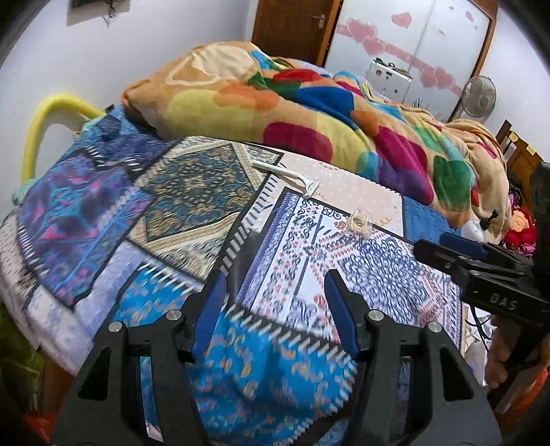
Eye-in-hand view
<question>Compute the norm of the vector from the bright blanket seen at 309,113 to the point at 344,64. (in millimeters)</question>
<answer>They're about 1717 mm apart.</answer>
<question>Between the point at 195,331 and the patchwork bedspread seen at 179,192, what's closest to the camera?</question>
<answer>It looks like the point at 195,331 is nearer.</answer>
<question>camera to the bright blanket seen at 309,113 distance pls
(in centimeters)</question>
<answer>That's 37.6 cm.</answer>
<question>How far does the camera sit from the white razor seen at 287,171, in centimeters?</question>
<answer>Close to 29.8 cm.</answer>
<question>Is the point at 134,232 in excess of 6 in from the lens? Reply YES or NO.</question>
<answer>YES</answer>
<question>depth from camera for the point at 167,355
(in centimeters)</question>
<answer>Somewhere near 5.3 cm.</answer>
